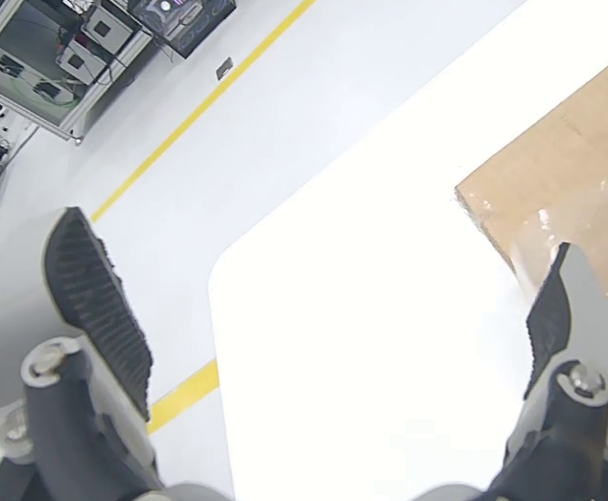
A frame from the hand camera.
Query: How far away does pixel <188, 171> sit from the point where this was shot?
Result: around 86.6 in
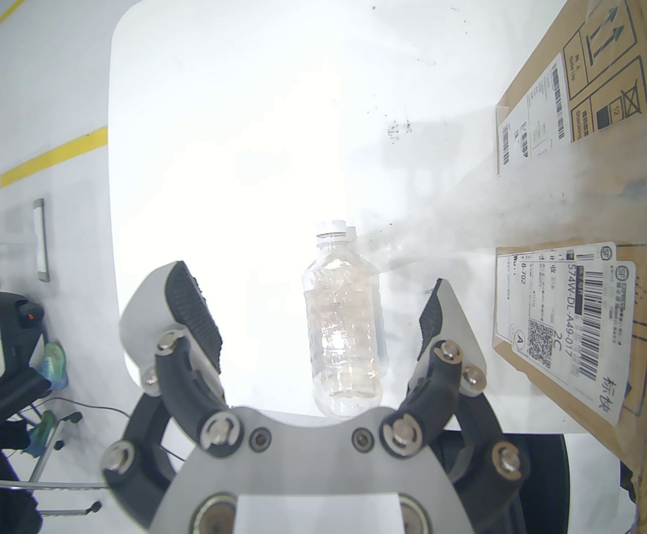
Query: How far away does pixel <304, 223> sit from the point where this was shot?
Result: around 10.7 in
